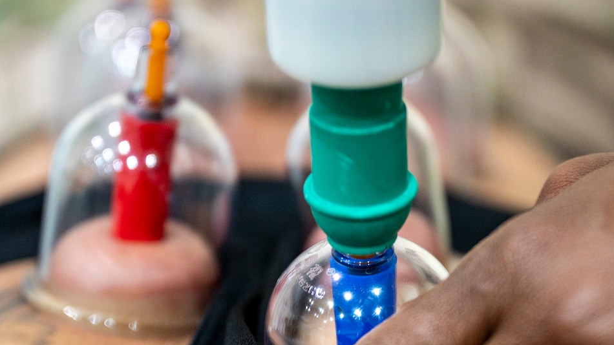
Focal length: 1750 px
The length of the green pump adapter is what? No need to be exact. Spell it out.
Four centimetres
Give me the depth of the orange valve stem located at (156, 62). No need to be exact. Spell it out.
Fifty-four centimetres
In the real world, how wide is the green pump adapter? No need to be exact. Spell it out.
Two centimetres
